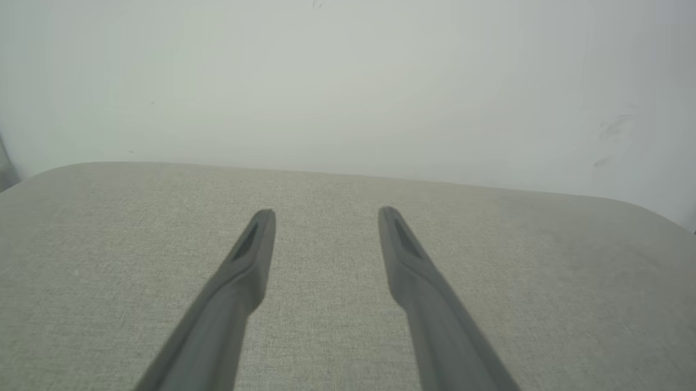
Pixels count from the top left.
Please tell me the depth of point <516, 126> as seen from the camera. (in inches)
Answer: 27.0
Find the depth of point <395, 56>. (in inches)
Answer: 23.2
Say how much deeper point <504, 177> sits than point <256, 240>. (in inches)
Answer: 25.9
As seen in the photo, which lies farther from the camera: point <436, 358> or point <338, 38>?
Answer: point <338, 38>
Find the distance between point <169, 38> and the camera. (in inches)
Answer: 21.0
